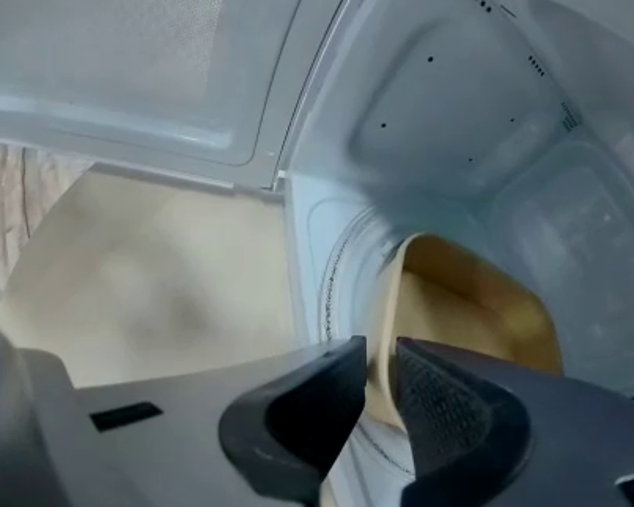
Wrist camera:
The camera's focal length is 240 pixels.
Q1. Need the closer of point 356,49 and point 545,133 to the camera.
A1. point 356,49

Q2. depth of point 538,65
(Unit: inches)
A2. 3.8

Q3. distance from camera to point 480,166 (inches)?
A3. 8.5

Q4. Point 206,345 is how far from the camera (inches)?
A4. 6.6

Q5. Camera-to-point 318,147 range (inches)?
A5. 6.8

